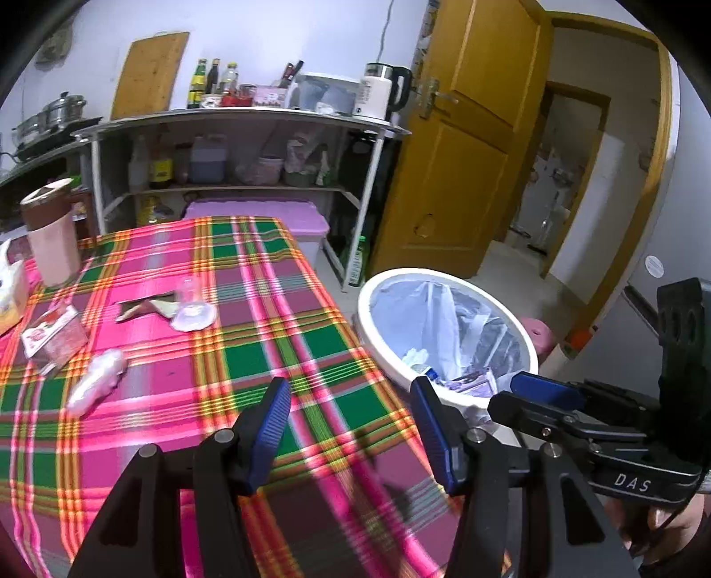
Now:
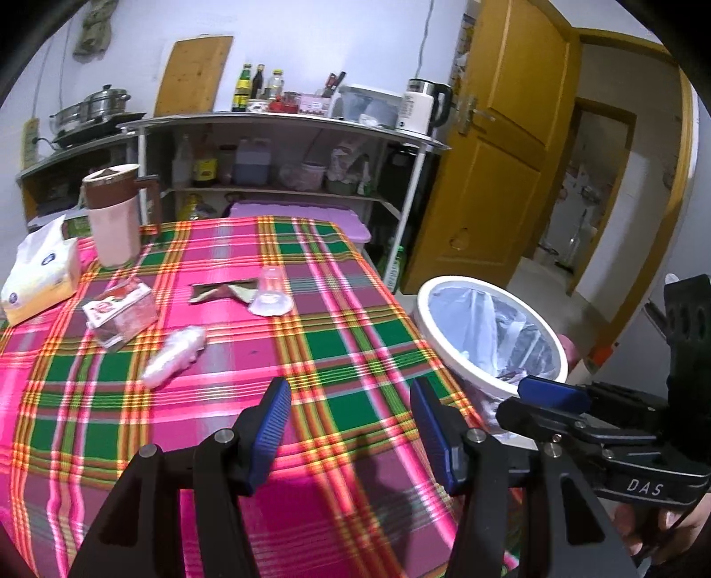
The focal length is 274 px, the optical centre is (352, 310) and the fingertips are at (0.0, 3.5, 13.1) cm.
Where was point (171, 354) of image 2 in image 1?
[90, 381]
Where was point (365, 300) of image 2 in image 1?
[296, 305]
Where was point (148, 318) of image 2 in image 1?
[78, 342]
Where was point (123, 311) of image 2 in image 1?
[51, 337]
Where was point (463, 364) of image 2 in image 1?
[404, 374]
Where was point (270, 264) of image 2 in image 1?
[200, 271]
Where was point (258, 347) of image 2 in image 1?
[176, 368]
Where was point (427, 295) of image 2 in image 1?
[370, 293]
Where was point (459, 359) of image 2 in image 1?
[400, 368]
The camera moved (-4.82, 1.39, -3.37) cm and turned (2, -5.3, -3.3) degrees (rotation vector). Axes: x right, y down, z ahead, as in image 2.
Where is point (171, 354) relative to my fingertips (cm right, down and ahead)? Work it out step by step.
Match in image 1: (90, 381)
Lens distortion: too large to triangulate
Estimated depth ≈ 18.0 cm
Right of the camera ≈ -14.3 cm
Down from the camera ≈ 3.4 cm
Offset = (right, down, depth) - fingertips = (-14.3, 3.4, 18.0) - (0.0, 3.5, 13.1) = (-14.3, -0.1, 4.9) cm
Between the fingers? no
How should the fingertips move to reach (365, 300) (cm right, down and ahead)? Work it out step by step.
Match in image 1: (296, 305)
Lens distortion: small
Corrected for the turn = (296, 305) rotated by (-2, 5.3, 3.3) degrees = (322, 312)
Disparity in x = 322 - 365 = -43 px
Pixels from centre = 322 - 352 = -30 px
Depth = (focal length * move right - pixels from centre * move ahead) / disparity = (274 * (-4.82) - (-30) * (-3.37)) / (-43) = (-1320.68 - 101.1) / (-43) = -1421.78 / (-43) = 33.1 cm
Right of the camera = (x - centre x) * depth / focal length = (365 - 352) * 33.1 / 274 = 1.6 cm
Down from the camera = (y - centre y) * depth / focal length = (300 - 310) * 33.1 / 274 = -1.2 cm
Offset = (right, down, depth) - fingertips = (1.6, -1.2, 33.1) - (0.0, 3.5, 13.1) = (1.6, -4.7, 20.0) cm
Between the fingers? no
